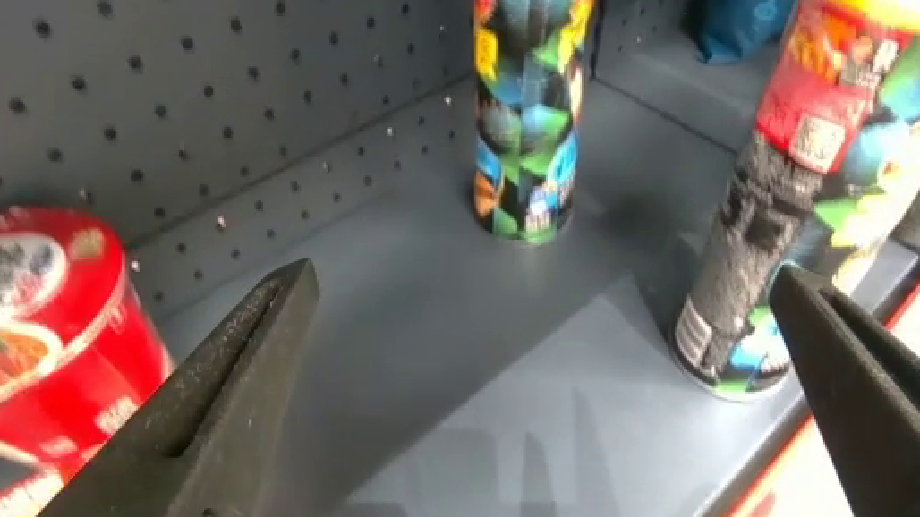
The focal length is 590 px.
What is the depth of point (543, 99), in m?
0.302
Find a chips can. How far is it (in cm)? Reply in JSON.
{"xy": [45, 355], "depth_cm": 20.8}
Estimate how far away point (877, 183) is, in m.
0.205
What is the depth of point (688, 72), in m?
0.520
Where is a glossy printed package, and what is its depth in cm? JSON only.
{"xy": [885, 81], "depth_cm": 17.9}
